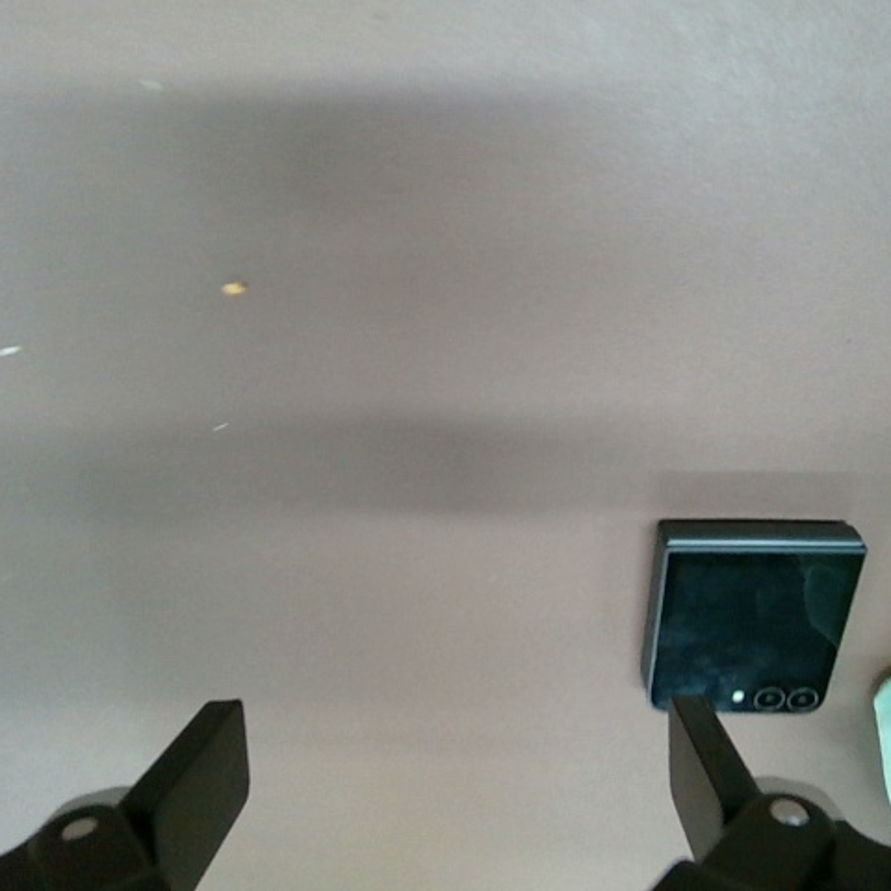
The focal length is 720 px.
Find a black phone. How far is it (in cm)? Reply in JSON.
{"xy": [750, 594], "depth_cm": 26.4}
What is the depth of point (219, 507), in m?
0.266
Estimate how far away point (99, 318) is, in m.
0.236
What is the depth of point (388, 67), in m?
0.203
